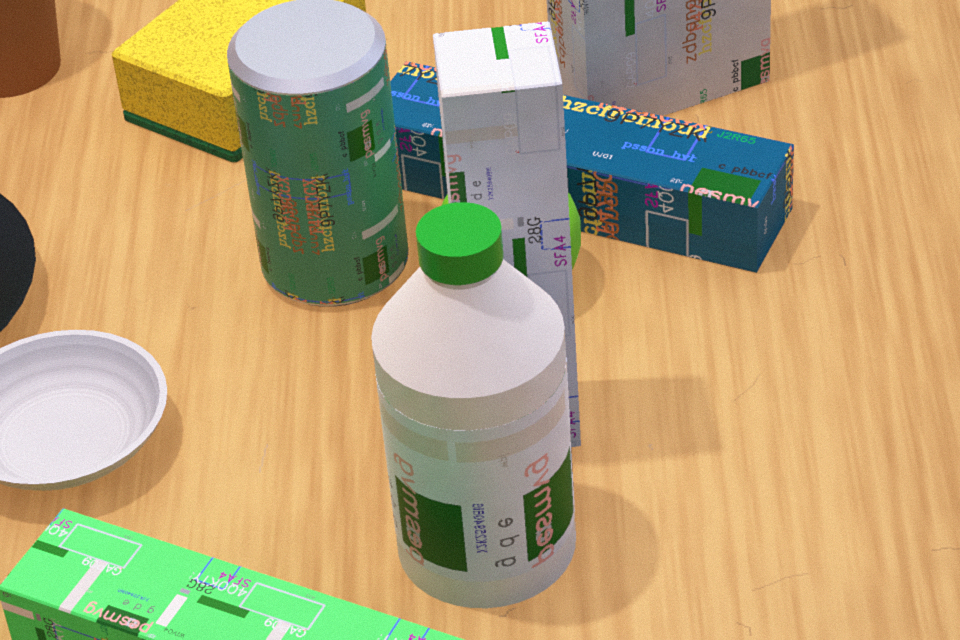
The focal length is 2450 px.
Could you estimate how far the can at [320, 150] is from the camera? Answer: 1.009 meters
What distance separates the bowl at [74, 407] from the camera? Answer: 1.026 meters
How far is the spot at [765, 595] from me, looking through this camera? Answer: 0.928 meters
Estimate depth: the bottle at [475, 418]. Answer: 0.866 meters
Depth reading at the spot at [237, 12]? Answer: 1.174 meters
checking depth order, the spot at [561, 403] or the spot at [331, 276] nearer the camera? Answer: the spot at [561, 403]
